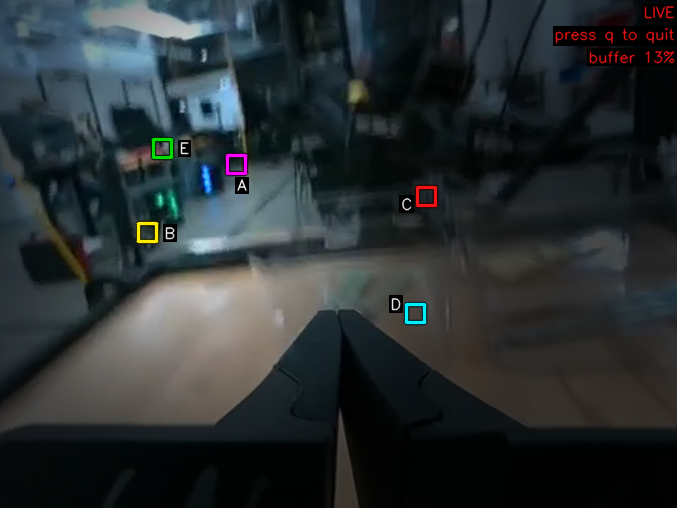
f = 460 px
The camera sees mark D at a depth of 0.50m.
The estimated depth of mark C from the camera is 0.67m.
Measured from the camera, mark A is 5.26m away.
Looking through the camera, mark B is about 4.44m away.
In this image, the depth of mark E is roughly 4.81m.
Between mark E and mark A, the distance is 0.84m.
